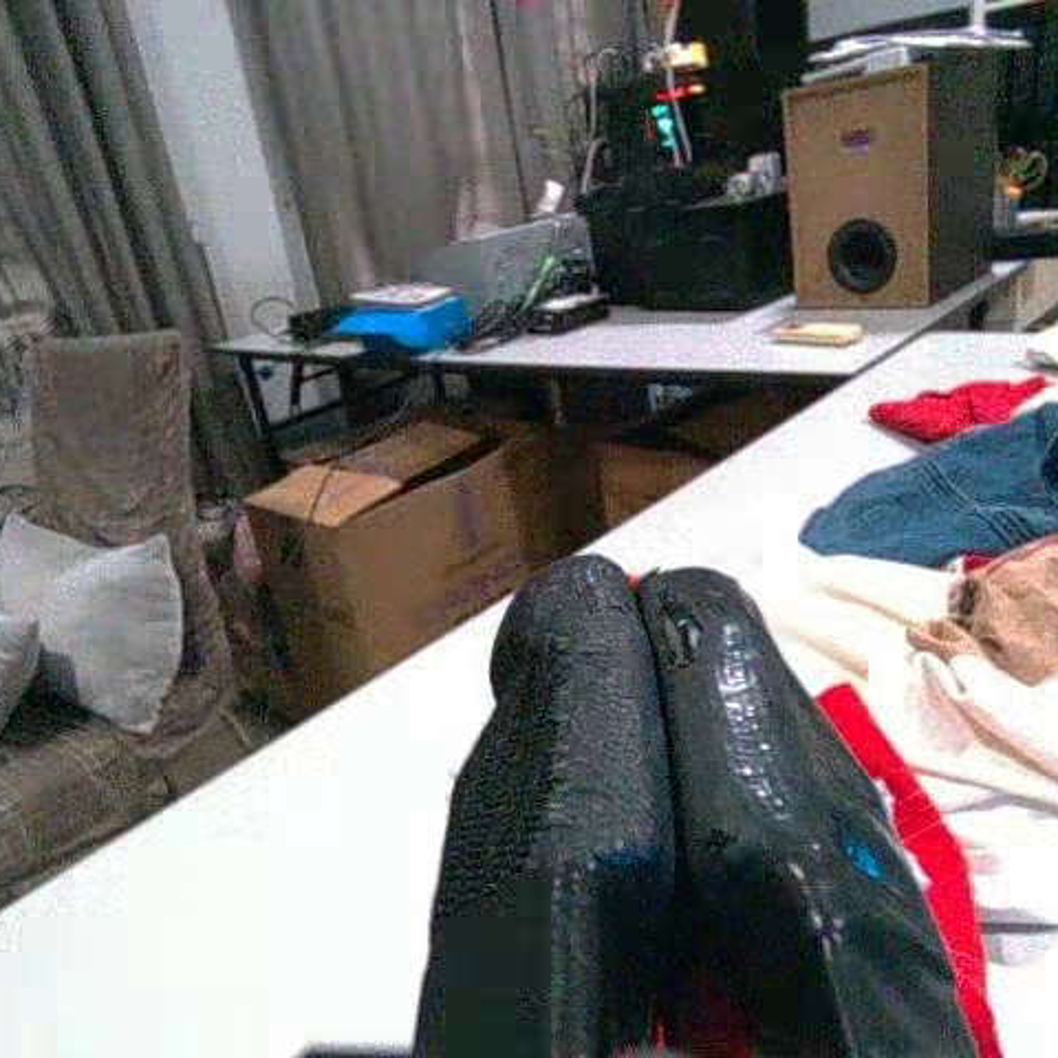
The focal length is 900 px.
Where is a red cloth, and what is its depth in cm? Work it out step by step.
Pixel: (926, 836)
Opposite edges: (850, 687), (987, 991)
Apparent size = √((987 − 850)² + (991 − 687)²) = 333 px
Real size ≈ 14.3 cm
Depth = focal length × real size ÷ apparent size = 900 × 14.3 ÷ 333 = 38.6 cm
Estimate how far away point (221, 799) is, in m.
0.507
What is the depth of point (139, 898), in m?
0.444
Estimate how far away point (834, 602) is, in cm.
53.7
